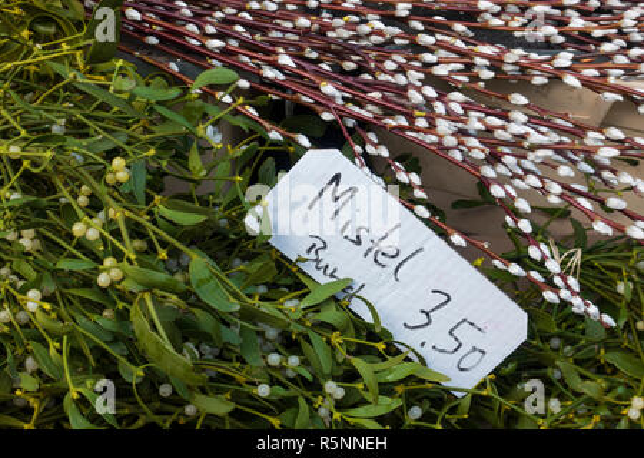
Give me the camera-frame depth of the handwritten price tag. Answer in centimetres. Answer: 66.9 centimeters
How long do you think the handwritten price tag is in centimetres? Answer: 18.0 centimeters
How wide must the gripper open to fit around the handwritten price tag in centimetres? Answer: 6.9 centimeters
